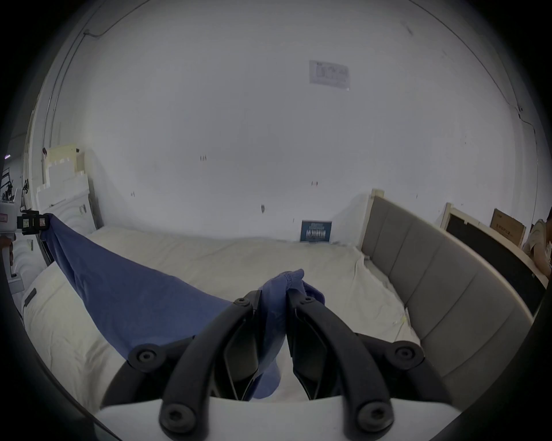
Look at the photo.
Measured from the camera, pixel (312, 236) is 95.1 cm away.
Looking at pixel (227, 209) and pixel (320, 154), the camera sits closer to pixel (320, 154).
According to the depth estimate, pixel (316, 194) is 86.4 cm from the camera.
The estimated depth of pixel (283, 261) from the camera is 71.9 cm.
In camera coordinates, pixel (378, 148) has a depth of 74.7 cm.
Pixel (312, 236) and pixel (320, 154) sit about 47.0 cm from each other.
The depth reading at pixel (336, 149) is 77.0 cm.
